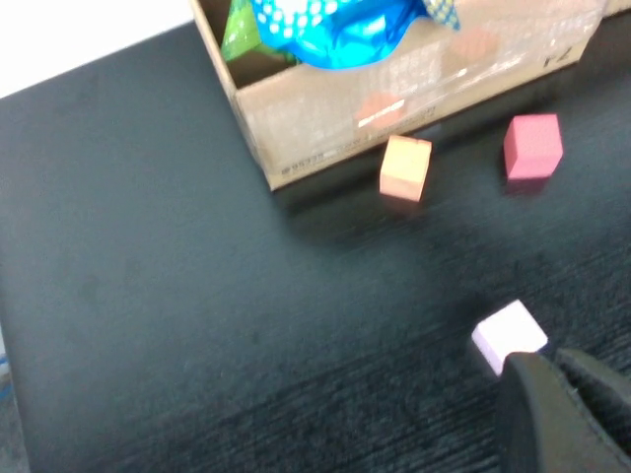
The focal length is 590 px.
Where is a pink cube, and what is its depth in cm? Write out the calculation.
Position in the image: (533, 147)
Edge pixels: (531, 116), (535, 178)
Apparent size = √((535 - 531)² + (178 - 116)²) = 62 px
Physical size ≈ 5.4 cm
Distance from the camera = focal length × physical size / apparent size = 590 × 5.4 / 62 = 51.4 cm
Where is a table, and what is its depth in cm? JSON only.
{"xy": [149, 277], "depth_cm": 52.8}
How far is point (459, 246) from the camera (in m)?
0.51
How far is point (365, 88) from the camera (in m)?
0.44
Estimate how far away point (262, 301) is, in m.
0.51
